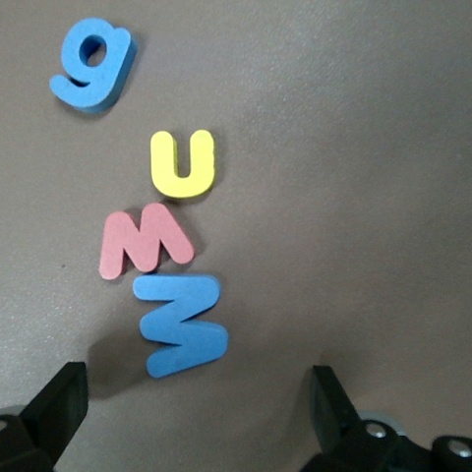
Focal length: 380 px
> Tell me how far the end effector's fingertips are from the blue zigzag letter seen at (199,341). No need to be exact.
Roughly 4 cm
